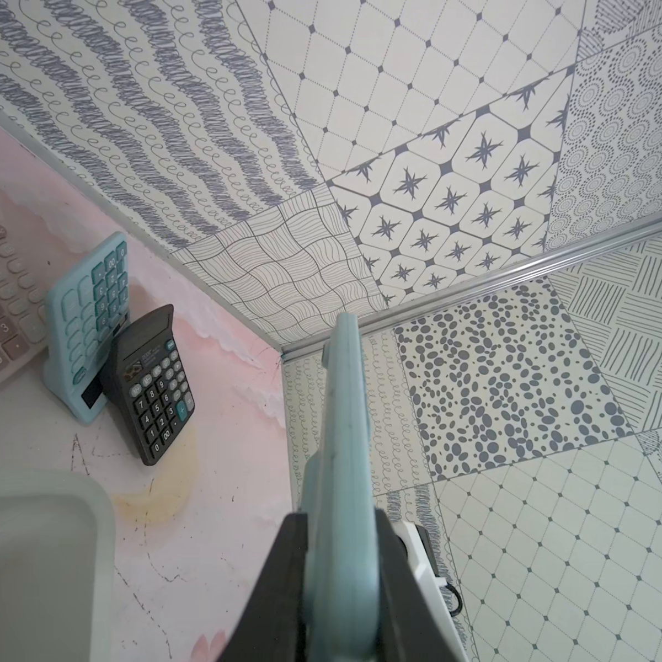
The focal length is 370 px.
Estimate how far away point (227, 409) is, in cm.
60.0
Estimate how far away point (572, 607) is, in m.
0.56
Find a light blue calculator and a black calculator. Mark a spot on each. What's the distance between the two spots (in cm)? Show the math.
Light blue calculator: at (88, 313), depth ≈ 33.2 cm
Black calculator: at (143, 373), depth ≈ 41.1 cm
Difference in the image plane ≈ 6.1 cm
Depth difference = 41.1 - 33.2 = 7.9 cm
Total distance = √(difference in the image plane² + depth difference²) = √(6.1² + 7.9²) = 10.0 cm
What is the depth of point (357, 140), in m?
0.49
